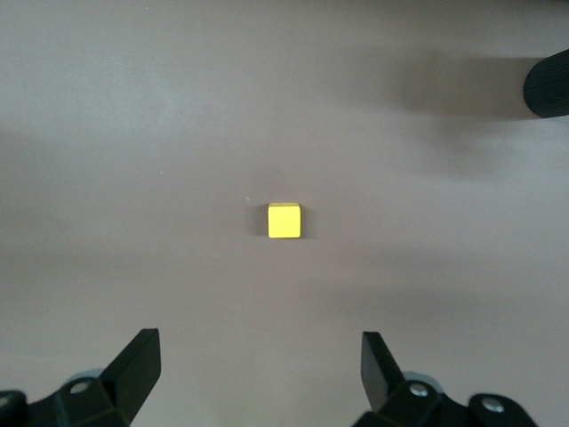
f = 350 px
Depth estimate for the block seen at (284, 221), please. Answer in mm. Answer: 538 millimetres
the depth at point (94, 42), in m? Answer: 0.539 metres
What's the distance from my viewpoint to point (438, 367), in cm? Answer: 63.6 centimetres
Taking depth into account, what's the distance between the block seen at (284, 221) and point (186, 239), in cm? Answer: 18.2 centimetres
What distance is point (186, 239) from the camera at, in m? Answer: 0.592 metres
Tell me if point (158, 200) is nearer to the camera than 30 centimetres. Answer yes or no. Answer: No
